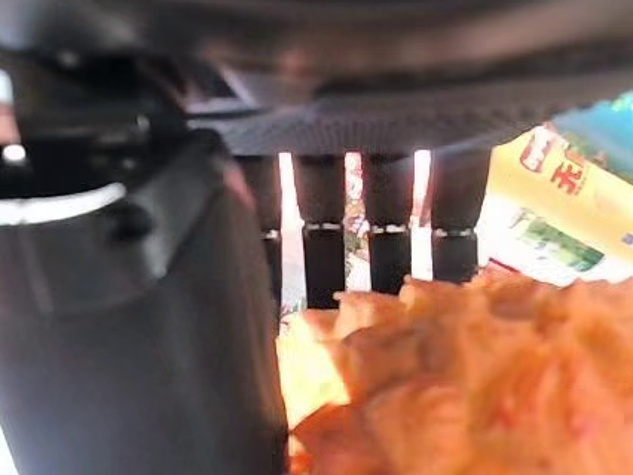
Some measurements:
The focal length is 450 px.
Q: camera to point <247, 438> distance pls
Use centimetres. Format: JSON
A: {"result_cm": 6.3}
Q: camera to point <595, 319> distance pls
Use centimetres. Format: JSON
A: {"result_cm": 8.1}
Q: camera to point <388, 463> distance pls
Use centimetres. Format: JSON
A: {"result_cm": 7.1}
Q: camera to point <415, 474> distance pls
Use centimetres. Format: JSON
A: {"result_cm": 6.8}
